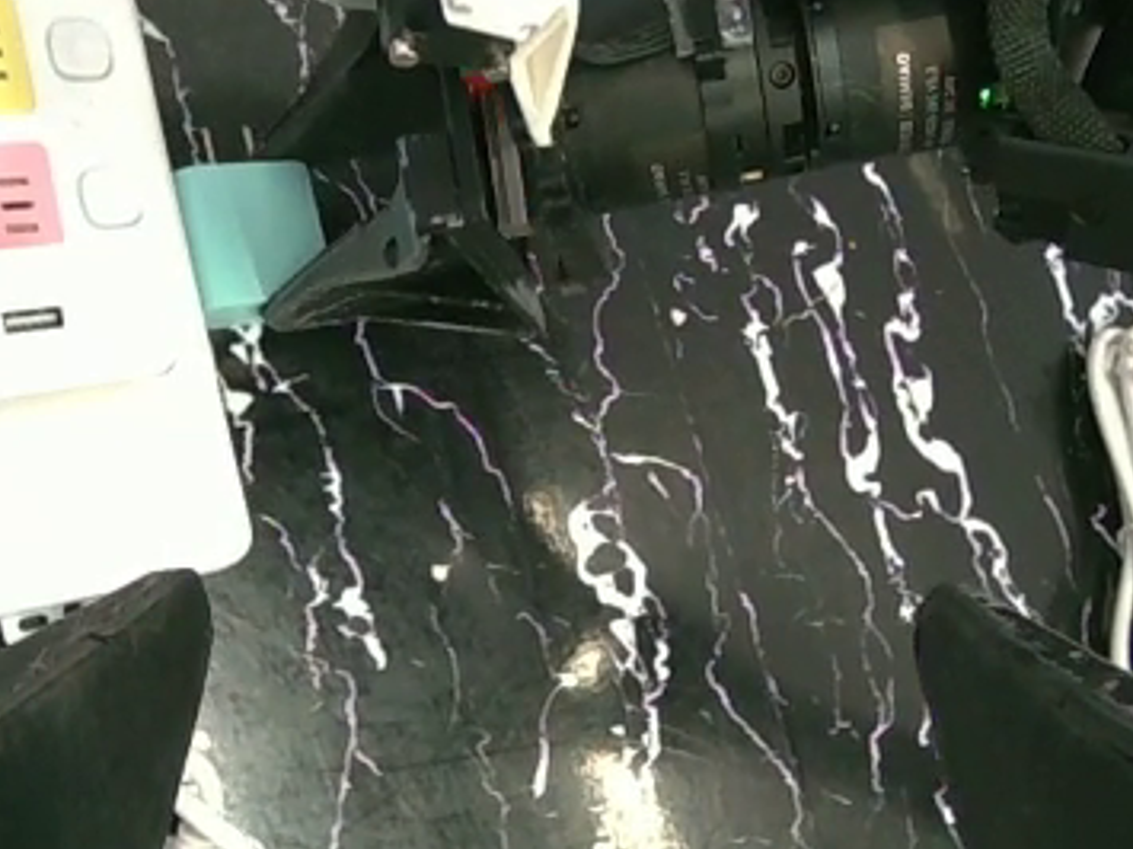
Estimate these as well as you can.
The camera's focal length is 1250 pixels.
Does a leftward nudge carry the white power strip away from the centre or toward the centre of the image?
Away from the centre.
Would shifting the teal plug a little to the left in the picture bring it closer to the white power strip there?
Yes.
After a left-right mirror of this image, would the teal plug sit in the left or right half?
Right.
